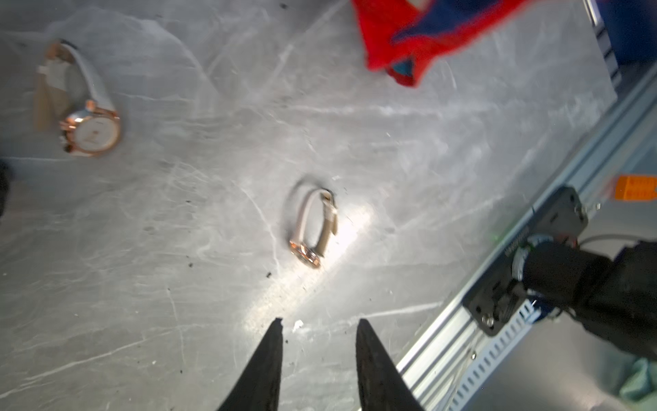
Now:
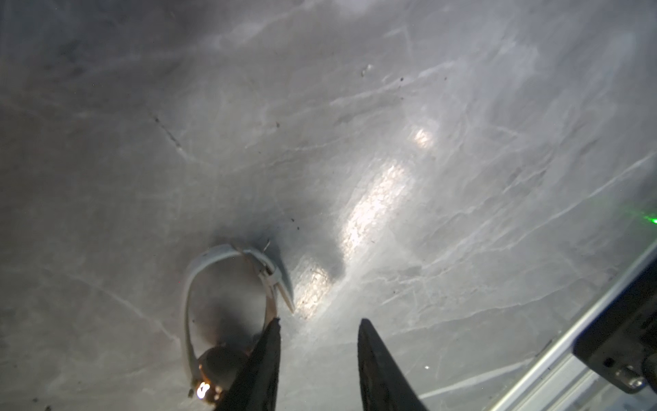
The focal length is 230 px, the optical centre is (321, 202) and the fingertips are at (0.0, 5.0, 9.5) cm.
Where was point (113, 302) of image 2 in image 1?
[253, 208]
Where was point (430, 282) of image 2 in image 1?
[398, 238]
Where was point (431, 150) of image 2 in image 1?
[406, 173]
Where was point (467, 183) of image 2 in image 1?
[418, 192]
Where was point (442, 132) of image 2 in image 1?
[411, 166]
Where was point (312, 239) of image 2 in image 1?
[350, 200]
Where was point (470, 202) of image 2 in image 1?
[418, 202]
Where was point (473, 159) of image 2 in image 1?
[421, 182]
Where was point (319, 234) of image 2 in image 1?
[354, 199]
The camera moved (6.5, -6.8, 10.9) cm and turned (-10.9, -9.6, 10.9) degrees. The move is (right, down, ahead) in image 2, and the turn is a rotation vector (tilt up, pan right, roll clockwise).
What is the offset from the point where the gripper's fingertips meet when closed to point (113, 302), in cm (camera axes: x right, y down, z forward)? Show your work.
Same point in image 1: (253, 208)
Lens distortion: small
With the camera's turn undone = (253, 208) rotated by (10.9, 9.6, -10.9) degrees = (291, 174)
Disparity in x = 291 - 113 = 178 px
Pixels from centre = 291 - 321 = -30 px
Depth = (focal length * move right - pixels from centre * move ahead) / disparity = (230 * 6.5 - (-30) * 10.9) / 178 = (1495 - (-327)) / 178 = 1822 / 178 = 10.2 cm
Right of the camera: about -9.2 cm
Down from the camera: about 4.2 cm
Offset = (right, down, depth) - fingertips = (-9.2, 4.2, 10.2) - (0.0, 5.0, 9.5) = (-9.2, -0.8, 0.7) cm
Between the fingers? no
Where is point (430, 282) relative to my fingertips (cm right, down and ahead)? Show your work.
Same point in image 1: (398, 238)
Lens distortion: small
With the camera's turn undone = (398, 238) rotated by (10.9, 9.6, -10.9) degrees = (445, 175)
Disparity in y = 175 - 282 = -107 px
Pixels from centre = 175 - 202 = -27 px
Depth = (focal length * move down - pixels from centre * move ahead) / disparity = (230 * (-6.8) - (-27) * 10.9) / (-107) = (-1564 - (-294.3)) / (-107) = -1269.7 / (-107) = 11.9 cm
Right of the camera: about 5.7 cm
Down from the camera: about 3.9 cm
Offset = (right, down, depth) - fingertips = (5.7, 3.9, 11.9) - (0.0, 5.0, 9.5) = (5.7, -1.1, 2.4) cm
Between the fingers? no
